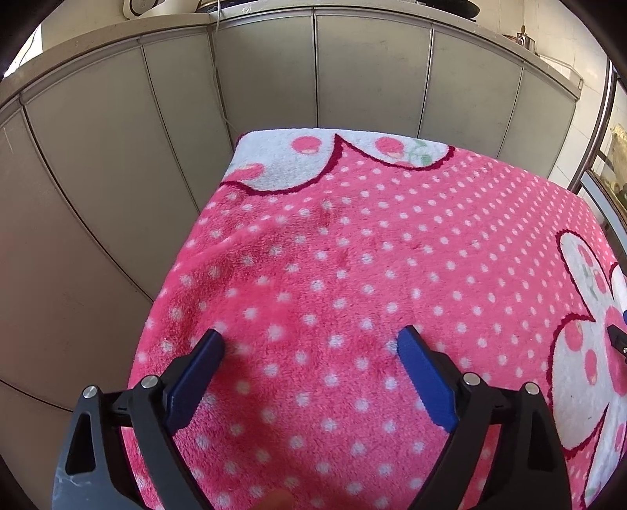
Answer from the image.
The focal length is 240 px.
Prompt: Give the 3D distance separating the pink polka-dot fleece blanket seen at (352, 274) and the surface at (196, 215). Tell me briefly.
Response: Best guess: 777 mm.

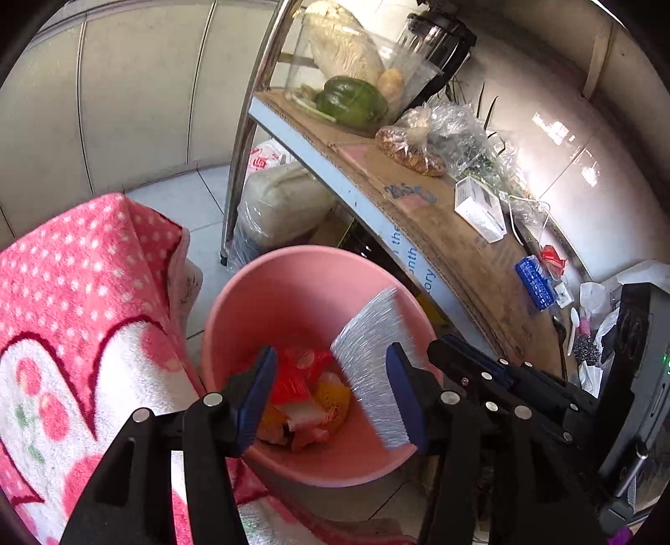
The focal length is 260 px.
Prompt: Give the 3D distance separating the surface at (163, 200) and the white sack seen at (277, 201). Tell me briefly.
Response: Best guess: 614 mm.

